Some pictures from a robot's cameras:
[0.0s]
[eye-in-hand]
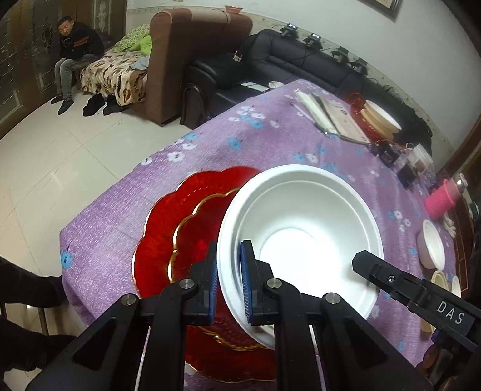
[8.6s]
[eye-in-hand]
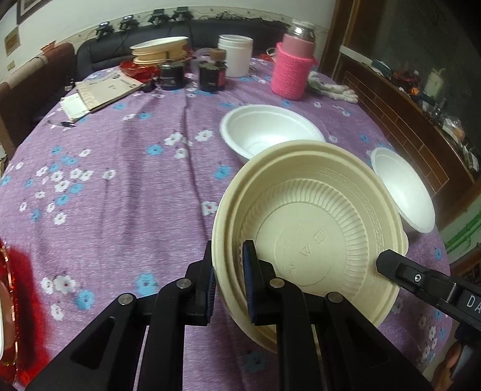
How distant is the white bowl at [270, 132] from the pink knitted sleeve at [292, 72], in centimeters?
17.7 centimeters
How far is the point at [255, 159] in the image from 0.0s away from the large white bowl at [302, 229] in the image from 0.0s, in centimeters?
15.0 centimeters
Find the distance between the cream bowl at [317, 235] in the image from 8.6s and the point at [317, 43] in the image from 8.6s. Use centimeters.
189.2 centimeters
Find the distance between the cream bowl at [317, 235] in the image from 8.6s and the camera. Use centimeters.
15.3 centimeters
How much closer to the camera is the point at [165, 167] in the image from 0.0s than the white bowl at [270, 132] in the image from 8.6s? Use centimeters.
4.6 centimeters
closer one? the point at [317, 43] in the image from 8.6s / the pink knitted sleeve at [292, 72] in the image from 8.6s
the pink knitted sleeve at [292, 72] in the image from 8.6s
